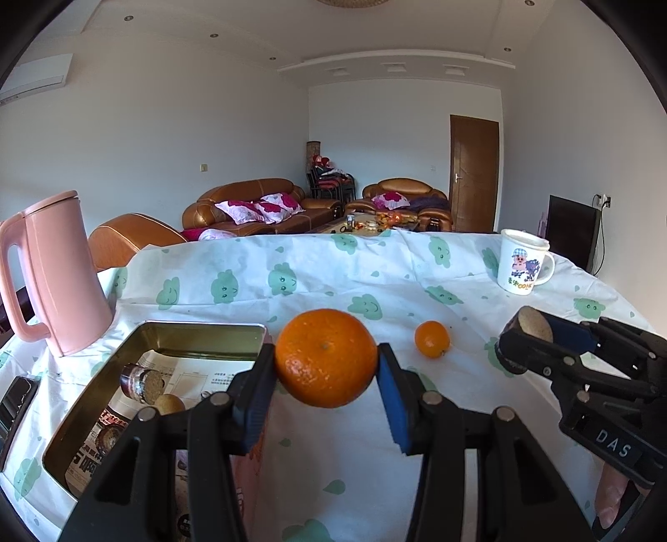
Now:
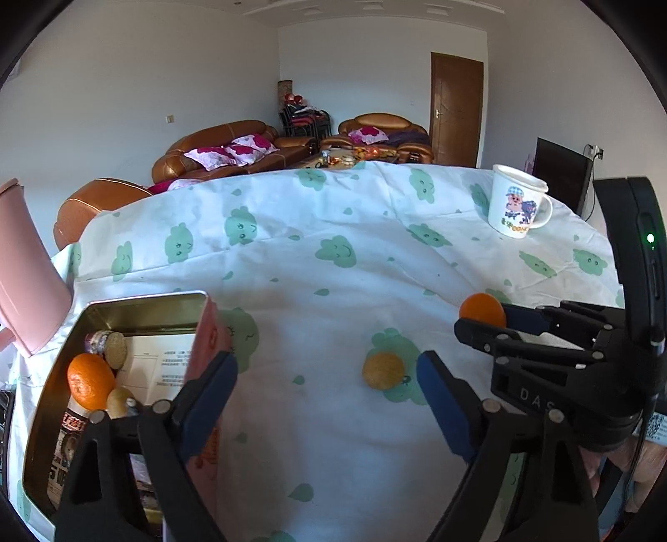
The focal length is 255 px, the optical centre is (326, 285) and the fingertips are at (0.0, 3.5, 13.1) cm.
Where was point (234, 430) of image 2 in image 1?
[279, 437]
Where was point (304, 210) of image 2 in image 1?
[338, 271]
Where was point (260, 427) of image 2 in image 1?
[302, 436]
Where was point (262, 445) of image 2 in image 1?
[303, 449]
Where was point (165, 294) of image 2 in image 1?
[221, 324]
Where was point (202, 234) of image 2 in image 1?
[247, 282]
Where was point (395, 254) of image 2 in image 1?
[414, 311]
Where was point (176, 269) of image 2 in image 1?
[222, 309]
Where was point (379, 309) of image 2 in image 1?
[401, 353]
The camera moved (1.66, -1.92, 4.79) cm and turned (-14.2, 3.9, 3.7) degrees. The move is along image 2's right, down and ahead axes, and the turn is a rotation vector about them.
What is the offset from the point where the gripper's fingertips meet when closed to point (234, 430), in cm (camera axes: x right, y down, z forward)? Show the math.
In image 1: (279, 437)
Lens distortion: noticeable, but triangulation still works here
Corrected for the turn = (279, 437) rotated by (14.2, -3.9, -3.7) degrees = (274, 365)
Parallax in y = 365 - 430 = -65 px
Pixels from centre = 365 - 285 = 80 px
Depth = (focal length · move down - pixels from centre · move ahead) / parallax = (255 · (-1.92) - 80 · 4.79) / (-65) = (-489.6 - 383.2) / (-65) = -872.8 / (-65) = 13.4 cm
Right of the camera ≈ -5.8 cm
Down from the camera ≈ 9.1 cm
Offset = (right, down, depth) - fingertips = (-5.8, 9.1, 13.4) - (0.0, 3.5, 13.1) = (-5.8, 5.6, 0.3) cm
Between the fingers? no
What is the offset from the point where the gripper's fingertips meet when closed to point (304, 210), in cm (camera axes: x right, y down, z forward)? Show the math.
In image 1: (338, 271)
Lens distortion: small
Corrected for the turn = (338, 271) rotated by (14.2, -3.9, -3.7) degrees = (318, 205)
Parallax in x = 318 - 304 = 14 px
Pixels from centre = 318 - 326 = -8 px
Depth = (focal length · move right - pixels from centre · move ahead) / parallax = (255 · 1.66 - (-8) · 4.79) / 14 = (423.3 - (-38.32)) / 14 = 461.62 / 14 = 33.0 cm
Right of the camera ≈ -3.0 cm
Down from the camera ≈ -10.0 cm
Offset = (right, down, depth) - fingertips = (-3.0, -10.0, 33.0) - (0.0, 3.5, 13.1) = (-3.0, -13.5, 19.9) cm
Between the fingers? no
